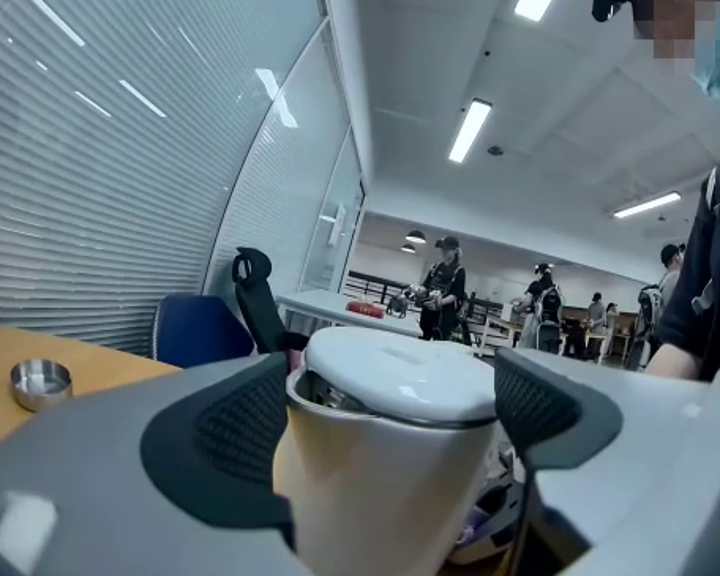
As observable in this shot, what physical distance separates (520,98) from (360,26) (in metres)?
2.310

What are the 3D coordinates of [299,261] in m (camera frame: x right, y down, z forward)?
(-0.478, -0.202, 1.871)

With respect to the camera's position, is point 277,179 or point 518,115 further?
point 518,115

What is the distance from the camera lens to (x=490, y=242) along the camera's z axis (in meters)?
4.073

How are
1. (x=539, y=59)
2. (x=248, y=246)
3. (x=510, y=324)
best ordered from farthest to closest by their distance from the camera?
(x=510, y=324), (x=539, y=59), (x=248, y=246)

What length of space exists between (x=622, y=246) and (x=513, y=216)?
10.121 feet

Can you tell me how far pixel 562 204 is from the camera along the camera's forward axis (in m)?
3.612

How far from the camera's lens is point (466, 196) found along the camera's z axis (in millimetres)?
3960

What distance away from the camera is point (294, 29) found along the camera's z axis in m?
0.723

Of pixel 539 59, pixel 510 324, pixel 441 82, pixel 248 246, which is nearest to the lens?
pixel 248 246

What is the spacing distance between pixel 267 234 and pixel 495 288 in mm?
4679

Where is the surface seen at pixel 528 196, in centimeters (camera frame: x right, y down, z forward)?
(331.4, -173.2, 373.4)

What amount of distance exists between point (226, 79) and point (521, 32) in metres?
2.839

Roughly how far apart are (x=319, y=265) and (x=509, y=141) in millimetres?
3545

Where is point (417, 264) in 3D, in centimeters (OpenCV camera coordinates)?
(121.2, -48.6, 492.6)

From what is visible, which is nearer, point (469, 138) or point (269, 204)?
point (269, 204)

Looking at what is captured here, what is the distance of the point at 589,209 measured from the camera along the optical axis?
3.495m

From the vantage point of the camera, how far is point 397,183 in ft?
13.507

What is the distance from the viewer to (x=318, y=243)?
220.6 cm

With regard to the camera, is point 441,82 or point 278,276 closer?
point 278,276

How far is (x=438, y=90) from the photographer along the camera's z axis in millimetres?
2295

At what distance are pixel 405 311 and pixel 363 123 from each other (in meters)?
2.183

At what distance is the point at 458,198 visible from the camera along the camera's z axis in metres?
3.990
